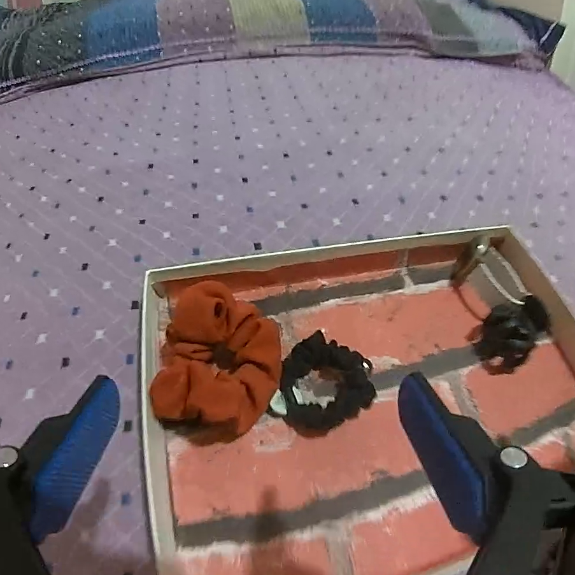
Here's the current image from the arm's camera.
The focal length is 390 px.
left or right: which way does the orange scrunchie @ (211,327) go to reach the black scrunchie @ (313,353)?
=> right
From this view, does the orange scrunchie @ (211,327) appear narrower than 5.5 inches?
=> yep
